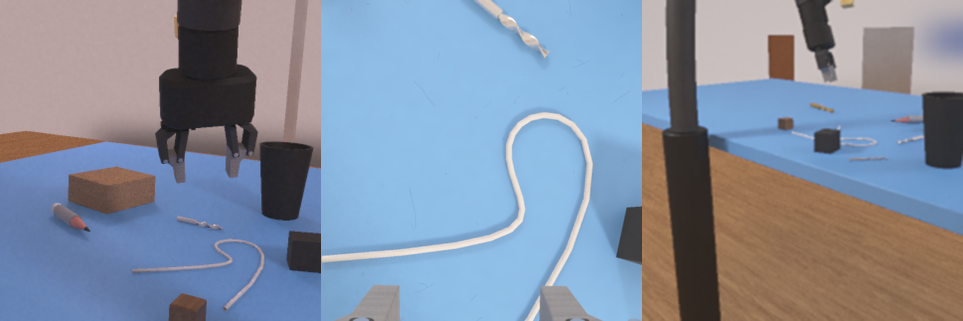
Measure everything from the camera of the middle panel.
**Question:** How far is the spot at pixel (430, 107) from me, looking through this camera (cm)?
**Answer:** Looks like 25.4 cm.

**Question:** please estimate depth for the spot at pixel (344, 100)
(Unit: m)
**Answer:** 0.247 m.

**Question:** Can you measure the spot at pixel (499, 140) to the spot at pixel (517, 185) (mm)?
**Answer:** Looks like 31 mm.

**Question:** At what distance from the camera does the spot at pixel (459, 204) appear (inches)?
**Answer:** Somewhere near 9.7 in.

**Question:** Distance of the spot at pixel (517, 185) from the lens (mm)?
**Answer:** About 250 mm.

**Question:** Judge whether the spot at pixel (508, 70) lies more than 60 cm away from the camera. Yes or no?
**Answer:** No.

